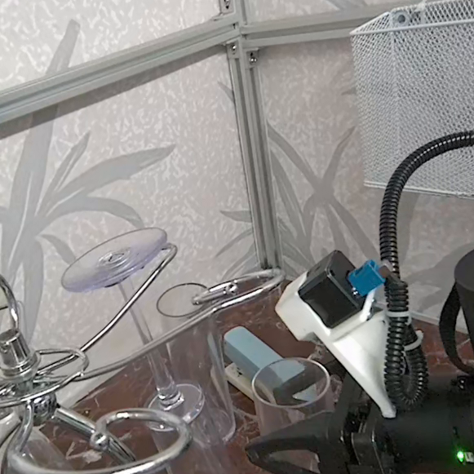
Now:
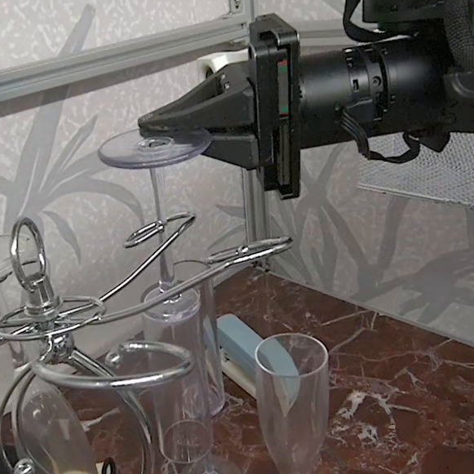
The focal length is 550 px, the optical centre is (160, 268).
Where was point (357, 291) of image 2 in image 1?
hidden
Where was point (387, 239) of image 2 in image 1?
[400, 234]
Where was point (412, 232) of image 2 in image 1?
[425, 225]
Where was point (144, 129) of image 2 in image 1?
moved
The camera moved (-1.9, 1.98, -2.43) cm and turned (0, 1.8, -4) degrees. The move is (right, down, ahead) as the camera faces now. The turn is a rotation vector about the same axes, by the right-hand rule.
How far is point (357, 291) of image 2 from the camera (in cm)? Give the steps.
In image 1: hidden, so can't triangulate
Depth by eye ≈ 93.1 cm
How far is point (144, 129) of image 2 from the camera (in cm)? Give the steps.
In image 1: it moved, so can't triangulate
Depth by eye ≈ 36.7 cm
